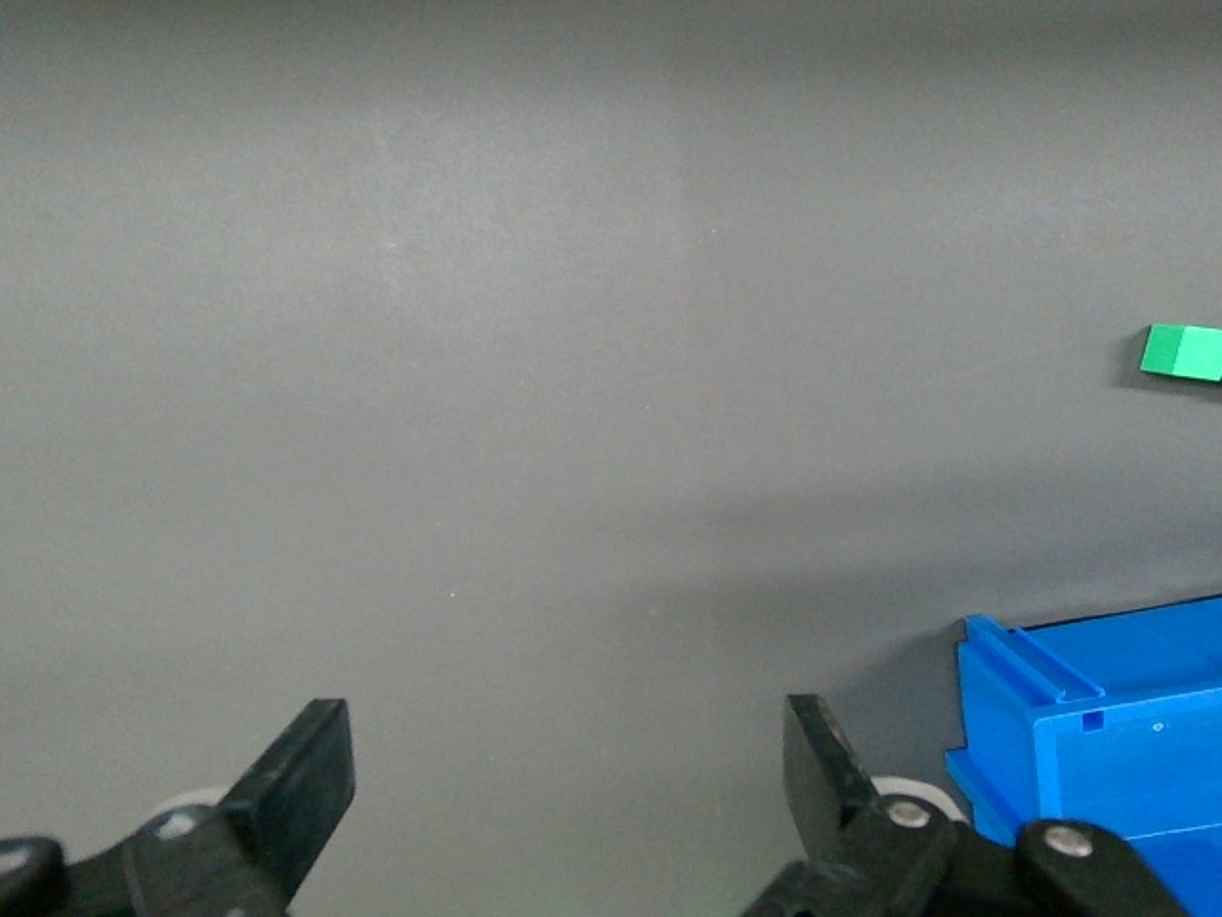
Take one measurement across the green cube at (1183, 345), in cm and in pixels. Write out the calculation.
True size ≈ 3.8 cm
Edges: (1180, 378), (1185, 325)
Size in pixels = √((1185 - 1180)² + (378 - 325)²) = 53 px
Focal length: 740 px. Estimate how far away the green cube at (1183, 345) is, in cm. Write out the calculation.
Depth = focal length × true size / size in pixels = 740 × 3.8 / 53 = 53.1 cm
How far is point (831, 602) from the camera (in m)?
0.582
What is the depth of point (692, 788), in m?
0.609
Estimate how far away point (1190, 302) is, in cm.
54.4
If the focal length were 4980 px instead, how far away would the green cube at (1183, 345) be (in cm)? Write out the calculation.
Depth = focal length × true size / size in pixels = 4980 × 3.8 / 53 = 357.1 cm
